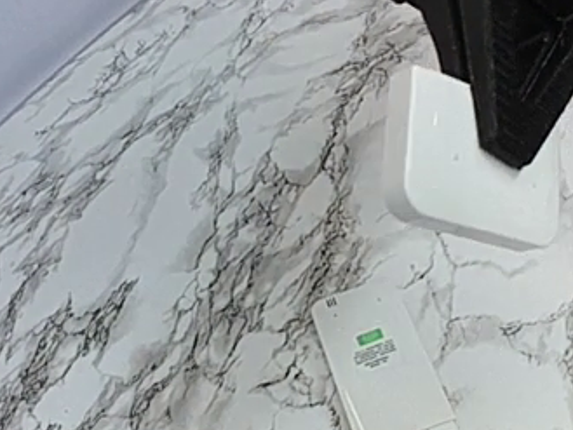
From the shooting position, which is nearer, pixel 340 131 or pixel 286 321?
pixel 286 321

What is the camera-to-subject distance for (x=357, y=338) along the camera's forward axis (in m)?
0.334

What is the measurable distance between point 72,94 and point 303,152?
307mm

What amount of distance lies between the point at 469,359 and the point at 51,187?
0.396 meters

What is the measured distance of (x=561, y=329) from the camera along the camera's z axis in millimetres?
323

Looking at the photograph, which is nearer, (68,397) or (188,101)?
(68,397)

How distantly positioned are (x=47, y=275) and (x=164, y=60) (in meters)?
0.286

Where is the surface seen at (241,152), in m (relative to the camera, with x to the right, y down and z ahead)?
(-0.038, -0.052, 0.490)

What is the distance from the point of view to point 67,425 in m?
0.354

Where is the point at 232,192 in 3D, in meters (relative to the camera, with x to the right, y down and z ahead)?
(-0.042, -0.018, 0.462)

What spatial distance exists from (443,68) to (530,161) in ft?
0.111

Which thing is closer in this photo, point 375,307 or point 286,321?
point 375,307

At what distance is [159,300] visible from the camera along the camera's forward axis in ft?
1.335

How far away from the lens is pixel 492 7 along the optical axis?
0.135 m

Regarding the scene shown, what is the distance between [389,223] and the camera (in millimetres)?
406

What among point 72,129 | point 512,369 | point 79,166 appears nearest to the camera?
point 512,369

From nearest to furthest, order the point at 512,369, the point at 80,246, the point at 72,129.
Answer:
the point at 512,369, the point at 80,246, the point at 72,129

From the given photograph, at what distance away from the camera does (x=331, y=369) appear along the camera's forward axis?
0.326 metres

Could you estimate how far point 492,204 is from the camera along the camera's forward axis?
5.38 inches

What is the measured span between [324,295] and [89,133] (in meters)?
0.318

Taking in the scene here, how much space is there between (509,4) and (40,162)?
1.685 ft

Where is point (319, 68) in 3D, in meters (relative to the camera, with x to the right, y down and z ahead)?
(0.031, -0.139, 0.548)

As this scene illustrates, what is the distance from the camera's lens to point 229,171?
47.7 cm
